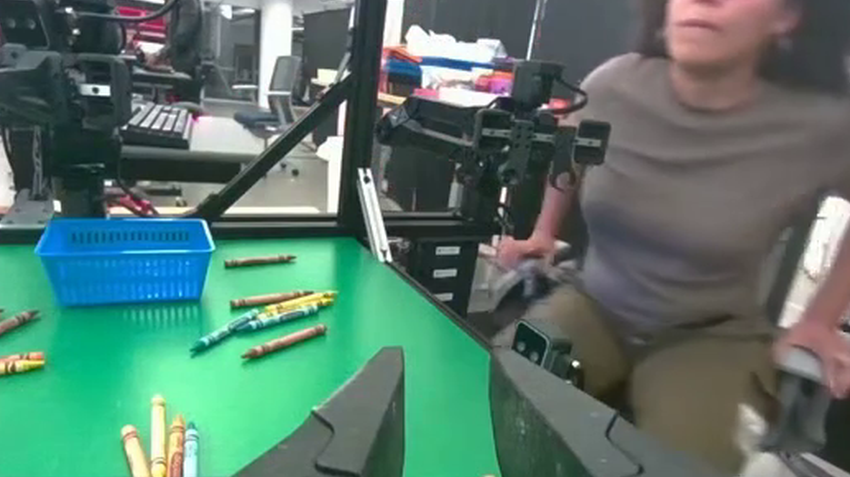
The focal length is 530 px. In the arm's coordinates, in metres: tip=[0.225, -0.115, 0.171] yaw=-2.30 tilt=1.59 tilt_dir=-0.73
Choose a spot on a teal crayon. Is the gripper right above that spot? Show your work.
Teal crayon: at (193, 430)
Going straight down, the gripper lands: below the image
Offset right in the image ≈ -0.124 m
Offset up in the image ≈ 0.197 m
Image right, in the arm's axes = (cos(yaw), sin(yaw)) = (cos(-2.30), sin(-2.30)) = (-0.666, -0.746)
Image up, in the arm's axes = (-sin(yaw), cos(yaw)) = (0.746, -0.666)
Move = offset right × image right + offset up × image up = -0.124 × (-0.666, -0.746) + 0.197 × (0.746, -0.666) = (0.230, -0.039) m
New position = tip + move = (0.225, -0.115) + (0.230, -0.039) = (0.455, -0.154) m
Length of the move = √(0.230² + (-0.039)²) = 0.233 m
Lined up (within 0.02 m)? 0.233 ≥ 0.02, so no
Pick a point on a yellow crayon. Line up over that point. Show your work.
Yellow crayon: at (157, 402)
Going straight down, the gripper lands: below the image
Offset right in the image ≈ -0.158 m
Offset up in the image ≈ 0.220 m
Image right, in the arm's axes = (cos(yaw), sin(yaw)) = (cos(-2.30), sin(-2.30)) = (-0.666, -0.746)
Image up, in the arm's axes = (-sin(yaw), cos(yaw)) = (0.746, -0.666)
Move = offset right × image right + offset up × image up = -0.158 × (-0.666, -0.746) + 0.220 × (0.746, -0.666) = (0.269, -0.029) m
New position = tip + move = (0.225, -0.115) + (0.269, -0.029) = (0.494, -0.144) m
Length of the move = √(0.269² + (-0.029)²) = 0.271 m
Lined up already (within 0.02 m)? 0.271 ≥ 0.02, so no
